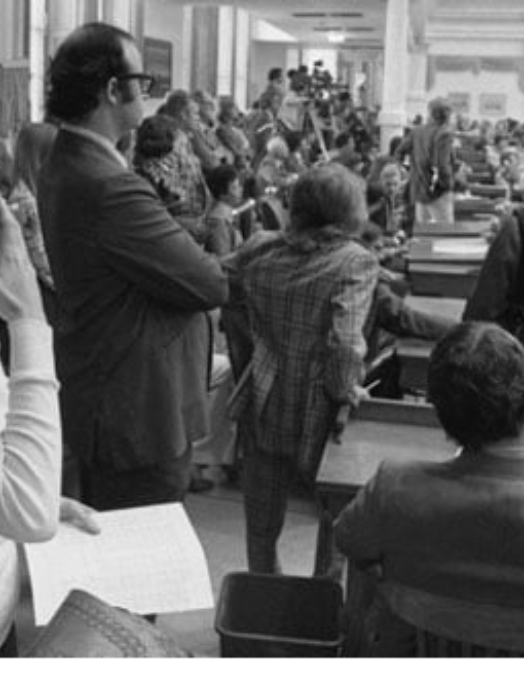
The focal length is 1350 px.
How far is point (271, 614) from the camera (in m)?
2.410
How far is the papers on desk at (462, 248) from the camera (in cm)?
564.8
